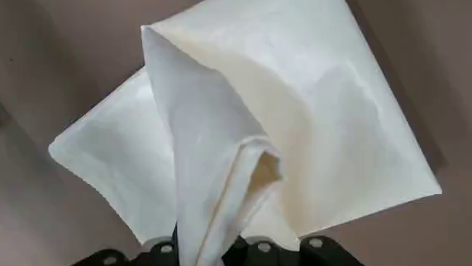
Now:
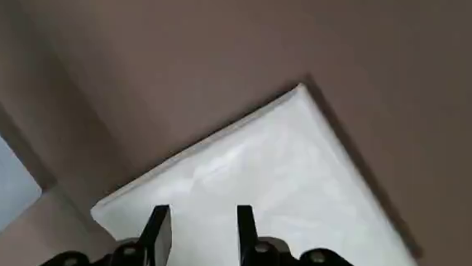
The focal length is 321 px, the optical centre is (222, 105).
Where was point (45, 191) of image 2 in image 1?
out of view
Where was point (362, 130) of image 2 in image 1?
[373, 6]
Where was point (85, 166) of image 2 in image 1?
[42, 92]
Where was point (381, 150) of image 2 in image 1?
[396, 31]
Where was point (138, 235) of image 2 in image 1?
[108, 174]
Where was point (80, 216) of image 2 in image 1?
[41, 158]
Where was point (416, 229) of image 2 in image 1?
[436, 134]
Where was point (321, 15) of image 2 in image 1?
out of view
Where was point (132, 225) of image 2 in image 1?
[100, 161]
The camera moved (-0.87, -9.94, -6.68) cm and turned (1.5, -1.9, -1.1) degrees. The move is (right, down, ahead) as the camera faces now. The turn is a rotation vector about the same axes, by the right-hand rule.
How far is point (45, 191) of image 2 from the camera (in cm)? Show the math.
Match in image 1: out of view, so can't triangulate
Estimated depth: about 52.3 cm
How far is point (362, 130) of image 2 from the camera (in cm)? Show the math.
Match in image 1: (373, 6)
Lens distortion: small
With the camera's turn undone = (373, 6) rotated by (-1.5, 1.9, 1.1) degrees = (387, 17)
Disparity in y = 17 - 130 = -113 px
Pixels from centre = 17 - 105 = -88 px
Depth = (focal length * move down - pixels from centre * move ahead) / disparity = (321 * (-9.94) - (-88) * (-6.68)) / (-113) = (-3190.74 - 587.84) / (-113) = -3778.58 / (-113) = 33.4 cm
